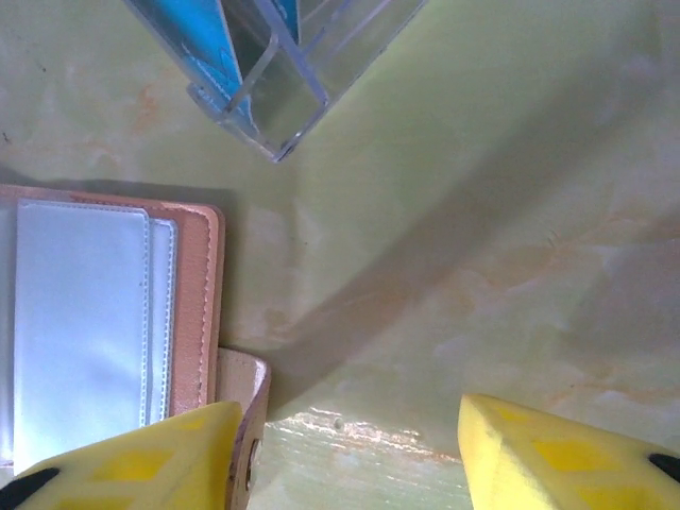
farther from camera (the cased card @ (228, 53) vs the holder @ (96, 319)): The holder
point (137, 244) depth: 5 inches
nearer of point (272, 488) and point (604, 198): Point (604, 198)
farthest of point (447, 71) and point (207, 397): Point (207, 397)
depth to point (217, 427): 3 inches
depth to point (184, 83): 5 inches
